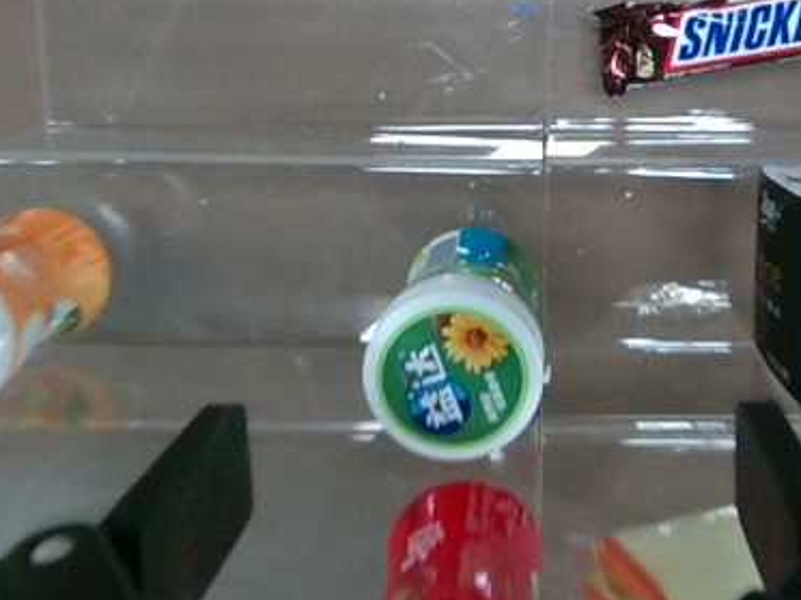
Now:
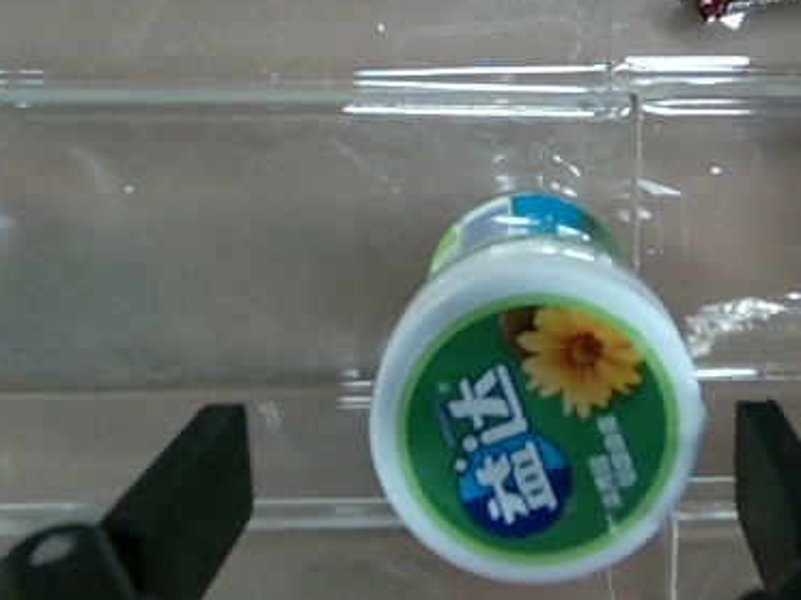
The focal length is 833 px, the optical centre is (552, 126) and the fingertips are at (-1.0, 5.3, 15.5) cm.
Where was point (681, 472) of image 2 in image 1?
[530, 403]
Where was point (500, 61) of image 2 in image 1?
[470, 119]
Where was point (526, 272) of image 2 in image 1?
[446, 294]
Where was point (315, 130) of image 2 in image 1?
[335, 179]
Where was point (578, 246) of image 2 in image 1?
[481, 277]
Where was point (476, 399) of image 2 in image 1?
[419, 361]
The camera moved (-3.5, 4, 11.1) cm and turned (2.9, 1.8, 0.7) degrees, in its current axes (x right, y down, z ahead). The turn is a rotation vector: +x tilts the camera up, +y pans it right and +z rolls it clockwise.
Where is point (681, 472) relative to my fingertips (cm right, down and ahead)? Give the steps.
Match in image 1: (530, 403)
Lens distortion: small
Corrected for the turn = (530, 403) rotated by (-2.9, -1.8, -0.7) degrees = (507, 451)
Parallax in x = 507 - 681 = -174 px
Pixels from centre = 507 - 552 = -45 px
Depth = (focal length * move right - pixels from centre * move ahead) / parallax = (833 * (-3.5) - (-45) * 11.1) / (-174) = (-2915.5 - (-499.5)) / (-174) = -2416 / (-174) = 13.9 cm
Right of the camera = (x - centre x) * depth / focal length = (681 - 552) * 13.9 / 833 = 2.2 cm
Down from the camera = (y - centre y) * depth / focal length = (472 - 126) * 13.9 / 833 = 5.8 cm
Offset = (right, down, depth) - fingertips = (2.2, 5.8, 13.9) - (-1.0, 5.3, 15.5) = (3.2, 0.5, -1.6) cm
Would the fingertips close on that exact spot? maybe
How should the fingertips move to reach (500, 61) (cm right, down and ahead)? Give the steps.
Match in image 1: (470, 119)
Lens distortion: small
Corrected for the turn = (470, 119) rotated by (-2.9, -1.8, -0.7) degrees = (444, 162)
Parallax in y = 162 - 61 = 101 px
Pixels from centre = 162 - 126 = 36 px
Depth = (focal length * move down - pixels from centre * move ahead) / parallax = (833 * 4 - 36 * 11.1) / 101 = (3332 - 399.6) / 101 = 2932.4 / 101 = 29.0 cm
Right of the camera = (x - centre x) * depth / focal length = (500 - 552) * 29.0 / 833 = -1.8 cm
Down from the camera = (y - centre y) * depth / focal length = (61 - 126) * 29.0 / 833 = -2.3 cm
Offset = (right, down, depth) - fingertips = (-1.8, -2.3, 29.0) - (-1.0, 5.3, 15.5) = (-0.8, -7.6, 13.5) cm
Would the fingertips close on that exact spot? no
